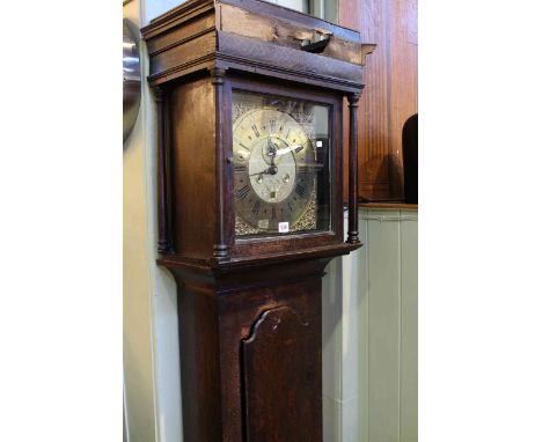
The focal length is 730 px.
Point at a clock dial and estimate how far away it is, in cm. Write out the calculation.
Pixel: (280, 164)
Endpoints: (275, 96), (285, 233)
Size in the image = √((285 - 275)² + (233 - 96)²) = 137 px
Physical size ≈ 29.0 cm
Distance from the camera = focal length × physical size / size in the image = 730 × 29.0 / 137 = 154.5 cm
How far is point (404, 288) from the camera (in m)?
1.81
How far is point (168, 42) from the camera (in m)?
1.48
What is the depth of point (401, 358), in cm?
184.1
